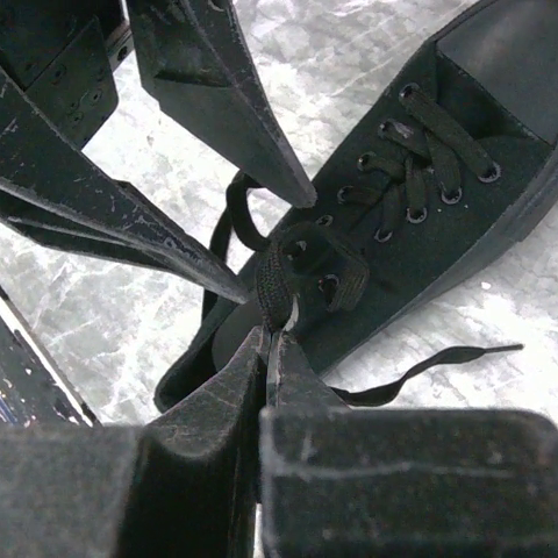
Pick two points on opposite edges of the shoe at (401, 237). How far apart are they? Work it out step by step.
True size ≈ 8.0 cm
Edges: (337, 148), (441, 292)
Apparent size = √((441 − 337)² + (292 − 148)²) = 178 px
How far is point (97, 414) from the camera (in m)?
0.355
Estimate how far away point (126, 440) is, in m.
0.034
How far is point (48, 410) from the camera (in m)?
0.376
